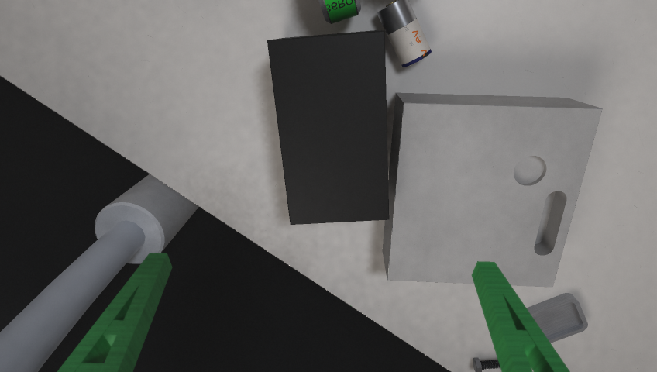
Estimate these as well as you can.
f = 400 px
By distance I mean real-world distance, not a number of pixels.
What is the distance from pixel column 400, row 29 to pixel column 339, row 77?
96 millimeters
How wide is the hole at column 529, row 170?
33 millimeters
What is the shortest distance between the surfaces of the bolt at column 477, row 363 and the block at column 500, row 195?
165 millimeters
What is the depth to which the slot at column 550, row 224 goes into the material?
24 millimeters
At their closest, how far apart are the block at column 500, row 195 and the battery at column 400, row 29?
29 millimeters
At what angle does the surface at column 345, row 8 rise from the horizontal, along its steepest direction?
56°
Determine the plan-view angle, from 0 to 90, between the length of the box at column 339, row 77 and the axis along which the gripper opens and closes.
84°
